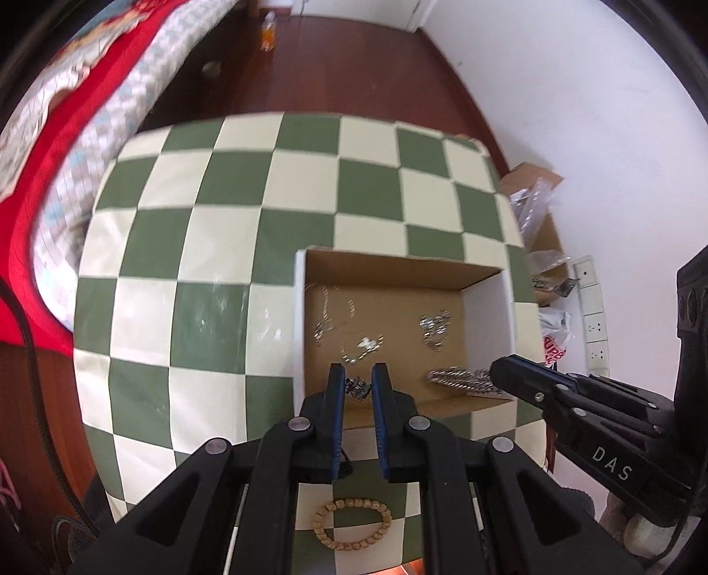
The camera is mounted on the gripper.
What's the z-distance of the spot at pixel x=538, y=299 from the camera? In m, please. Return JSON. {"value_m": 0.684}
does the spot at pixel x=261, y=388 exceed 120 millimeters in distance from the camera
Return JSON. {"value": true}
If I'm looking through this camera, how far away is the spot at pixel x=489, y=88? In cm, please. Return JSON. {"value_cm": 89.9}
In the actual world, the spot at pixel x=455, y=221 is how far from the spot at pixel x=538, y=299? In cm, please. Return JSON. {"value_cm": 57.7}
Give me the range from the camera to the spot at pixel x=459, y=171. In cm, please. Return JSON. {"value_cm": 33.2}
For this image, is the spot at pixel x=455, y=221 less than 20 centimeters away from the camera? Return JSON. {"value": false}
